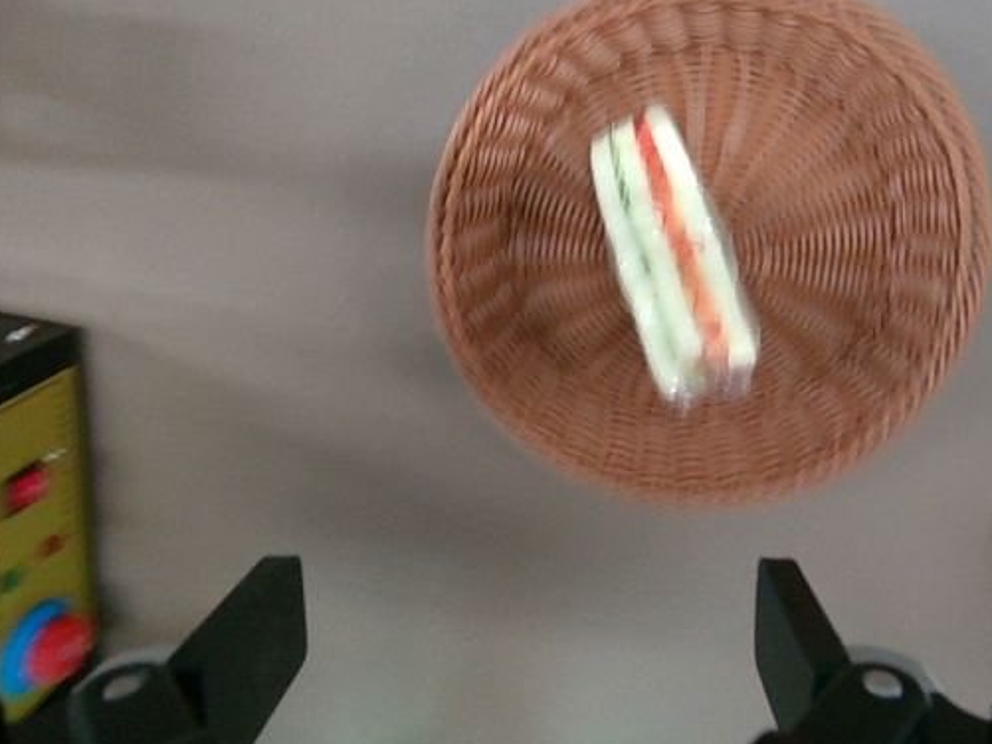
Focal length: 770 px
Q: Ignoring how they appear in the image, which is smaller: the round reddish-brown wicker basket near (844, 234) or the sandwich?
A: sandwich
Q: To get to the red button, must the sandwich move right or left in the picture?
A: left
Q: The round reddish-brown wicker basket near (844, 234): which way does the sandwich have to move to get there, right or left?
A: right
